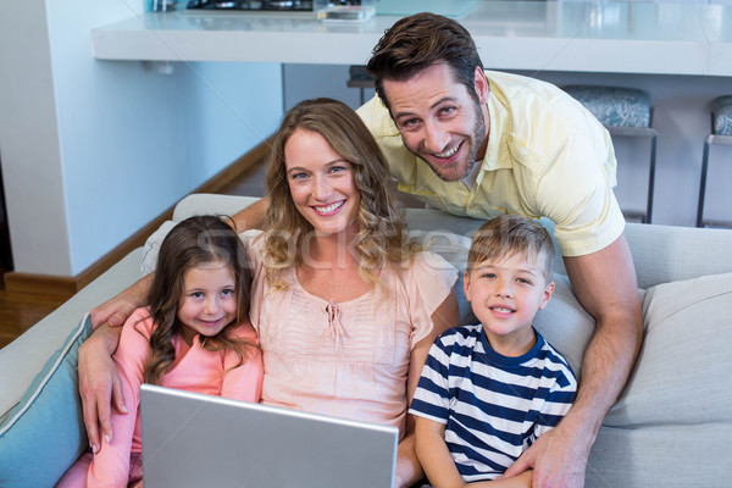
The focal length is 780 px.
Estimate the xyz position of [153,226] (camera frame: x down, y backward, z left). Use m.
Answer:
(-0.08, -3.39, 0.93)

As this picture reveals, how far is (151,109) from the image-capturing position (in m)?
3.30

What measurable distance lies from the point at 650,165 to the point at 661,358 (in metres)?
1.59

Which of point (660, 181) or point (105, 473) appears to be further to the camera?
point (660, 181)

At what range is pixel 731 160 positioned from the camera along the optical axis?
2996mm

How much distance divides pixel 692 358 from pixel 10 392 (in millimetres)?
1220

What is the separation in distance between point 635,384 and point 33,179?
2.18 meters

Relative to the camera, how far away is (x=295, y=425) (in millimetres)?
1043

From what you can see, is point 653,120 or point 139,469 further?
point 653,120

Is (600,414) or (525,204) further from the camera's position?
(525,204)

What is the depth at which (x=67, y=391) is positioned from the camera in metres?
1.40

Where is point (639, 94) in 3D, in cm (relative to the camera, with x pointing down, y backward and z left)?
(-53, -277, -97)

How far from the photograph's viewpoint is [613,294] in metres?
1.50

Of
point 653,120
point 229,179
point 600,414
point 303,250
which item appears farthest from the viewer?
point 229,179

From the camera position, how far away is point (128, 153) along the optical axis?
314cm

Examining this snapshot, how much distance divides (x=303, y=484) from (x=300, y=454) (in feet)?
0.17

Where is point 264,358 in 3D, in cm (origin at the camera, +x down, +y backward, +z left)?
(23, -156, 20)

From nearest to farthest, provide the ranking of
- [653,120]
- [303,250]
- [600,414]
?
[600,414], [303,250], [653,120]

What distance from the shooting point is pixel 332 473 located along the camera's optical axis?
106 centimetres

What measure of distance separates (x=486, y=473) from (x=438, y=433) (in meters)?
0.11

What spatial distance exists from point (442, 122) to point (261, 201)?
0.48 m

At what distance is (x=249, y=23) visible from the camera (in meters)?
2.99

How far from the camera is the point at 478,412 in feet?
4.51
